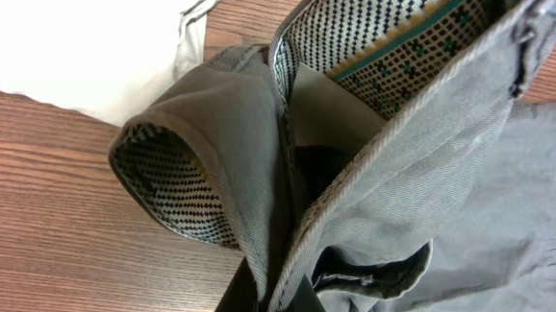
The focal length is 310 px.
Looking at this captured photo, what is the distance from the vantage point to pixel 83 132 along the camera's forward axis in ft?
0.855

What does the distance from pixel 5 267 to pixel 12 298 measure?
29mm

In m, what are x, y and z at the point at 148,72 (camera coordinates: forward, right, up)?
(0.219, -0.091, 0.059)

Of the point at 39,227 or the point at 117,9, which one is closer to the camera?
the point at 117,9

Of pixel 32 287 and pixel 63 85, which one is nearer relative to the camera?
pixel 63 85

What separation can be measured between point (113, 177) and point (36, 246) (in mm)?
90

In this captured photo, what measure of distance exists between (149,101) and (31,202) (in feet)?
0.479

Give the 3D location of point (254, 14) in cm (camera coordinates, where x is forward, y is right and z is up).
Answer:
(27.5, -2.1, 12.4)

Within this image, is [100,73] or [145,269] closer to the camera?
[100,73]

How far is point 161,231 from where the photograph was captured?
280 millimetres

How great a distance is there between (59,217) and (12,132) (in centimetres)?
7.9

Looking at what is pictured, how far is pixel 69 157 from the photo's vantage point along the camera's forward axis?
26.1 cm

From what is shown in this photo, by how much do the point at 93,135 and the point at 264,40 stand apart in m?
0.168

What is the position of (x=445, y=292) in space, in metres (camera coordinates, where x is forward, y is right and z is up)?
(0.293, 0.158, -0.129)

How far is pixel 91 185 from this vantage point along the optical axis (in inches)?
10.47

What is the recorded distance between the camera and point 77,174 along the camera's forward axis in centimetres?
26.3

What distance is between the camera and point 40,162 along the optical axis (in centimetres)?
25.7

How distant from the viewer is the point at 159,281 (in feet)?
0.934

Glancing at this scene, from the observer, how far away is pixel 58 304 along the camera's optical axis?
10.67 inches

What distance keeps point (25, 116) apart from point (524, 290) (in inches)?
18.84

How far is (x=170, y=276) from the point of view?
28.6 cm
